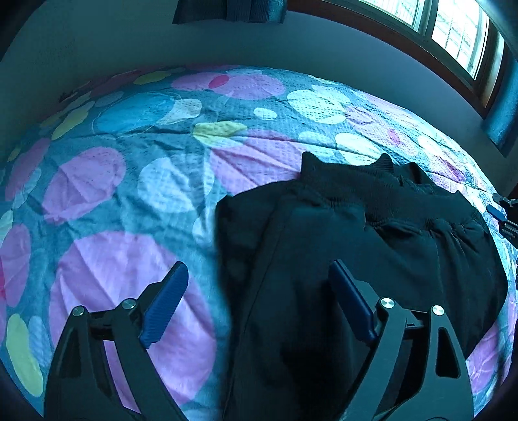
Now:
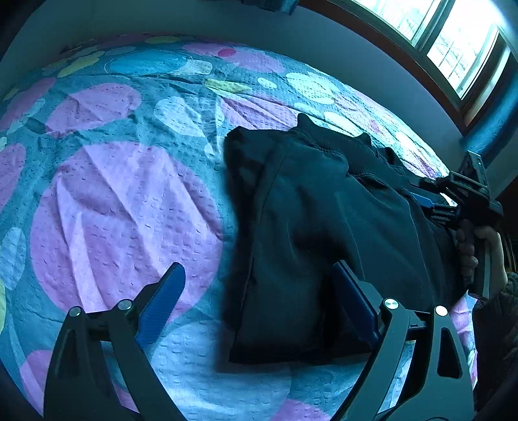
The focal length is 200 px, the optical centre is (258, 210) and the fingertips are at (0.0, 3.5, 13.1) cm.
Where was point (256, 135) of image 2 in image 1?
[248, 205]
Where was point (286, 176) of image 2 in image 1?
[284, 261]
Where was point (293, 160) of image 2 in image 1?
[292, 235]
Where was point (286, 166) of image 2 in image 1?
[283, 247]
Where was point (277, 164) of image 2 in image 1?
[273, 245]
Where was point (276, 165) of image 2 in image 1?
[271, 246]
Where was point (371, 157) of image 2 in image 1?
[394, 192]
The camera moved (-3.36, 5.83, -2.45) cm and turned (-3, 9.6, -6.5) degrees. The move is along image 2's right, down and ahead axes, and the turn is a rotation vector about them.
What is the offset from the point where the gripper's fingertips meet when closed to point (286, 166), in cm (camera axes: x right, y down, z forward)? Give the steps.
Match in image 1: (283, 247)
Lens distortion: small
With the camera's turn undone = (283, 247) rotated by (3, -9.6, 6.5) degrees = (246, 237)
Disparity in y = 237 - 166 = 71 px
Pixels from centre = 237 - 210 = 27 px
Depth = (focal length · move down - pixels from centre · move ahead) / disparity = (200 · 5.83 - 27 · (-2.45)) / 71 = (1166 - (-66.15)) / 71 = 1232.15 / 71 = 17.4 cm
Right of the camera ≈ 2.5 cm
Down from the camera ≈ -4.0 cm
From the fingertips = (right, down, depth) - fingertips = (2.5, -4.0, 17.4) - (0.0, 3.5, 13.1) = (2.5, -7.5, 4.3) cm
Between the fingers? no
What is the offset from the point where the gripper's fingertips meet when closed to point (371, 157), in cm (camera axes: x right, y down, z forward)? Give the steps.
Match in image 1: (394, 192)
Lens distortion: too large to triangulate
Depth ≈ 24.5 cm
Right of the camera ≈ 16.1 cm
Down from the camera ≈ -7.5 cm
From the fingertips = (right, down, depth) - fingertips = (16.1, -7.5, 24.5) - (0.0, 3.5, 13.1) = (16.1, -11.0, 11.4) cm
Between the fingers? no
